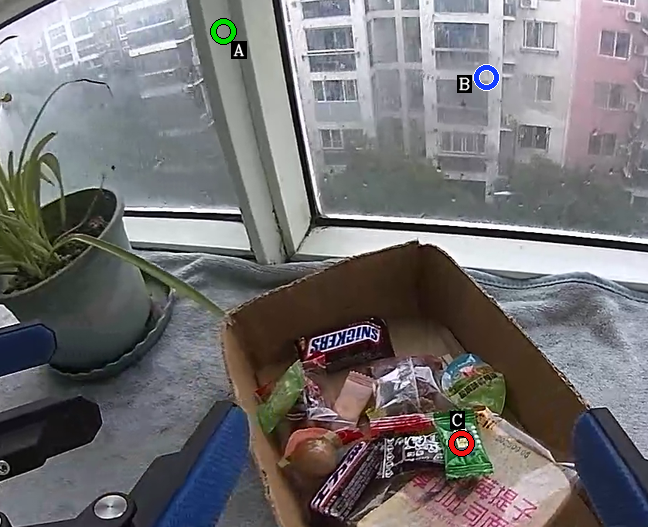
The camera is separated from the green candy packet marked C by 24cm.
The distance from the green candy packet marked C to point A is 32cm.
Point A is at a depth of 32cm.
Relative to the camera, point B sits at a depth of 33cm.
